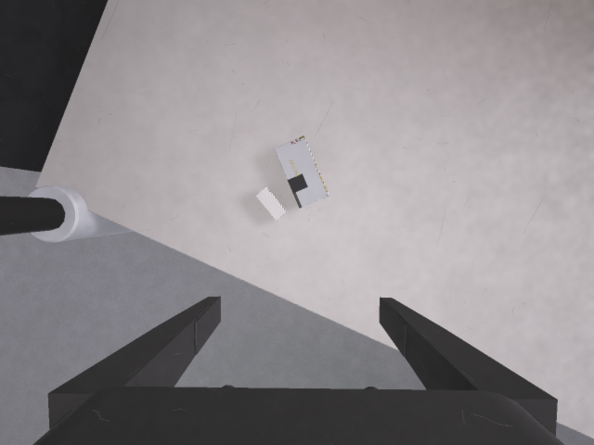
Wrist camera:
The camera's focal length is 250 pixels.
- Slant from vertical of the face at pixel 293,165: 90°
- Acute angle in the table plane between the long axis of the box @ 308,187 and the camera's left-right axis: 67°
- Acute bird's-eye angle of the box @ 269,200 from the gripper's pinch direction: 51°
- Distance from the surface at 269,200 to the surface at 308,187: 6.3 centimeters
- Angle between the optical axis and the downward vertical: 3°
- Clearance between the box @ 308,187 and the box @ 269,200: 2.0 centimeters
